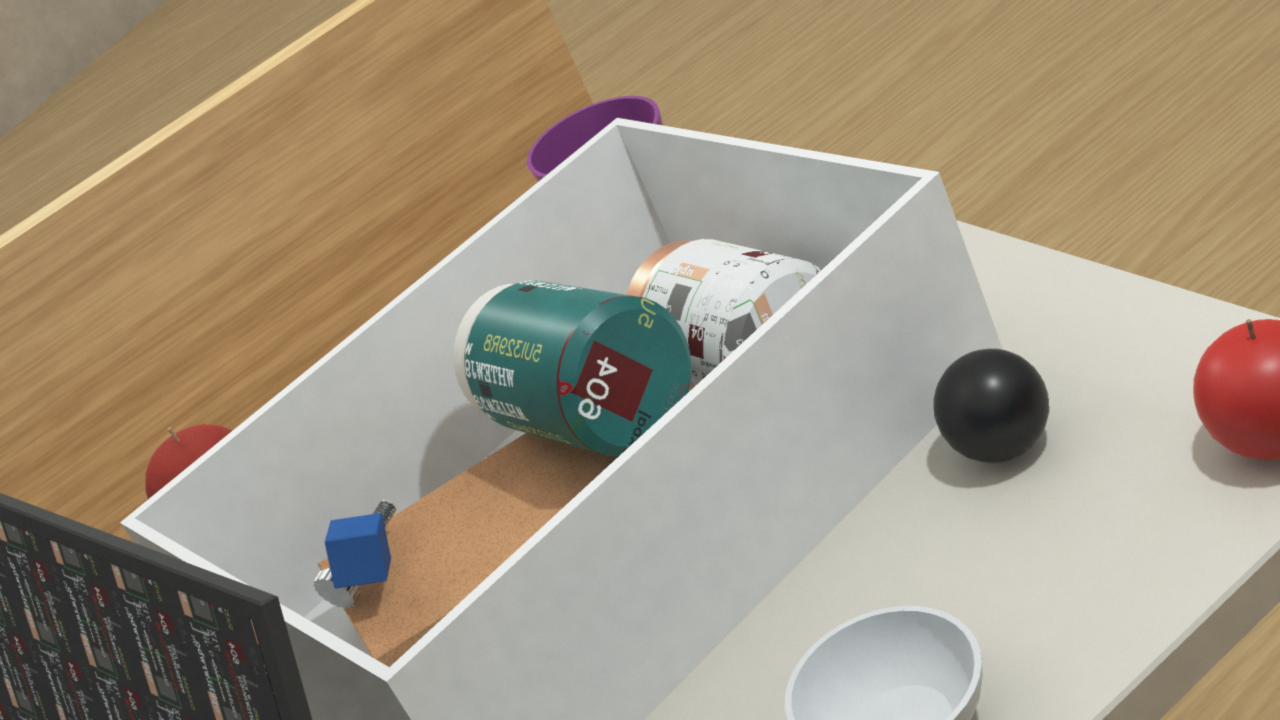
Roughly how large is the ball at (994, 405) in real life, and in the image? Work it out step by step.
Physical size ≈ 5.5 cm
Opposite edges: (933, 405), (1048, 405)
Size in the image = 1048 - 933 = 115 px
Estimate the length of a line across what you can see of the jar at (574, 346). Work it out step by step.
Physical size ≈ 7.9 cm
Opposite edges: (559, 441), (584, 288)
Size in the image = sqrt((584 - 559)^2 + (441 - 288)^2) = 155 px
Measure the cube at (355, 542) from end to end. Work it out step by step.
Physical size ≈ 3.4 cm
Opposite edges: (352, 517), (362, 584)
Size in the image = sqrt((362 - 352)^2 + (584 - 517)^2) = 68 px
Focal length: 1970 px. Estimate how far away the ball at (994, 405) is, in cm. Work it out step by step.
Distance = focal length * physical size / size in the image = 1970 * 5.5 / 115 = 94.2 cm
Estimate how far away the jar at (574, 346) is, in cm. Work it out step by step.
Distance = focal length * physical size / size in the image = 1970 * 7.9 / 155 = 100.4 cm
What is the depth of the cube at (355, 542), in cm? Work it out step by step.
Distance = focal length * physical size / size in the image = 1970 * 3.4 / 68 = 98.5 cm
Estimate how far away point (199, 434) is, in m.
1.194
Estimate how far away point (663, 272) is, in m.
1.081
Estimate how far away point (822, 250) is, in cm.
110.4
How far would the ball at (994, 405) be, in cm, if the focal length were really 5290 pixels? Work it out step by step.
Distance = focal length * physical size / size in the image = 5290 * 5.5 / 115 = 253.0 cm
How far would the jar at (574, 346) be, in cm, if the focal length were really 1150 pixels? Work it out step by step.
Distance = focal length * physical size / size in the image = 1150 * 7.9 / 155 = 58.6 cm
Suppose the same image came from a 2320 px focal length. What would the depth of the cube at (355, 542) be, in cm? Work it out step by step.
Distance = focal length * physical size / size in the image = 2320 * 3.4 / 68 = 116.0 cm
